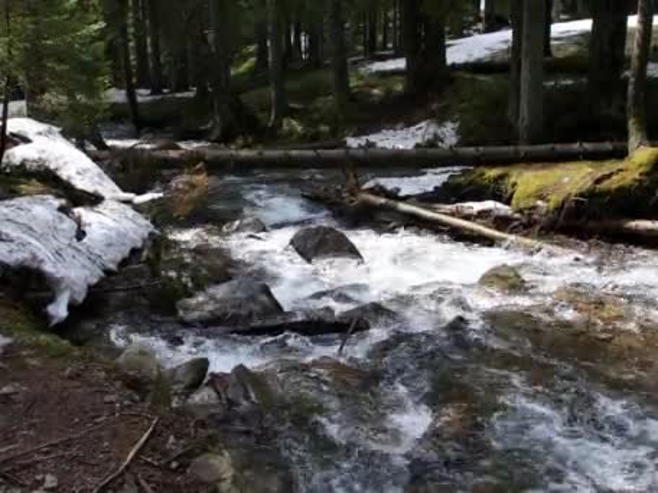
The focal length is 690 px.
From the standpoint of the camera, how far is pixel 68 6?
13916mm

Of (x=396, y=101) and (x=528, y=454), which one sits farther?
(x=396, y=101)

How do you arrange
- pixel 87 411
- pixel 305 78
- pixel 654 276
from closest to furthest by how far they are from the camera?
pixel 87 411 → pixel 654 276 → pixel 305 78

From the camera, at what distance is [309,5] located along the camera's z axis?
32.5 m

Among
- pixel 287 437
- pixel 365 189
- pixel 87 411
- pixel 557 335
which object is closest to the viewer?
pixel 87 411

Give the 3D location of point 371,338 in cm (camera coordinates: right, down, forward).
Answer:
(55, 118, 887)

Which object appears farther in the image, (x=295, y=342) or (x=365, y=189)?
(x=365, y=189)

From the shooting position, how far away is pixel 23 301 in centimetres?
811

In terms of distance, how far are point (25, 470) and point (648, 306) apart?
8.10m

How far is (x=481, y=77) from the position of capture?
25.1m

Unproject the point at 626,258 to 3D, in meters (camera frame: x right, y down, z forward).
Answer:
(5.04, 0.21, 11.46)

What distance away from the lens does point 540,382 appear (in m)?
7.51

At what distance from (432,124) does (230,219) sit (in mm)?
9627

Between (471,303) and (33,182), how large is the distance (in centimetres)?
762

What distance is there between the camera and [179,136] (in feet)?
94.6

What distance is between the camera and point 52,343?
22.1 ft

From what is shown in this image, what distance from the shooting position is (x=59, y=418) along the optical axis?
210 inches

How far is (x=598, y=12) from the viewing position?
18.3 m

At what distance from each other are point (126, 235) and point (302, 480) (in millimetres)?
6857

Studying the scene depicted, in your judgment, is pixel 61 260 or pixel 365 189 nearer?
pixel 61 260

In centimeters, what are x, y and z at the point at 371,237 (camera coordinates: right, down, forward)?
(86, -19, 1383)

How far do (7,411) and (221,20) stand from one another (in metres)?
22.7

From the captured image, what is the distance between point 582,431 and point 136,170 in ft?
45.9
